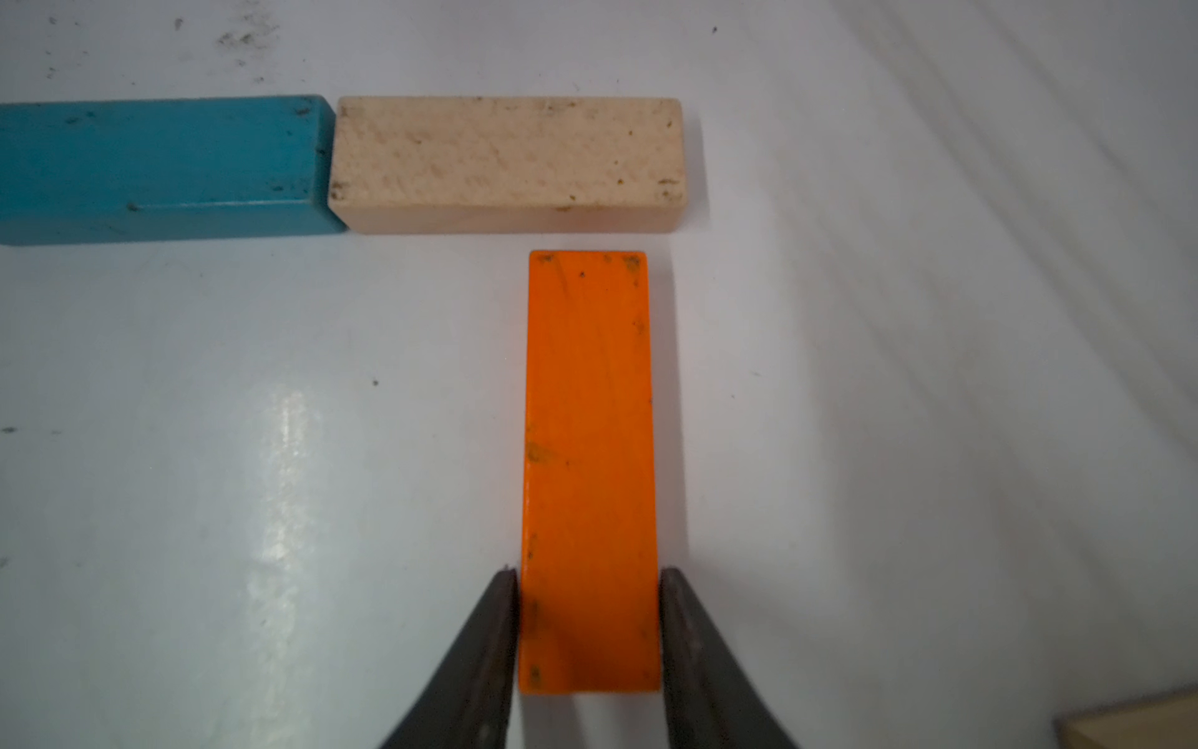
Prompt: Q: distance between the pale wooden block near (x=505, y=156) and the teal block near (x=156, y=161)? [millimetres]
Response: 84

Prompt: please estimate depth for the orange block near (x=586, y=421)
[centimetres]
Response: 9.3

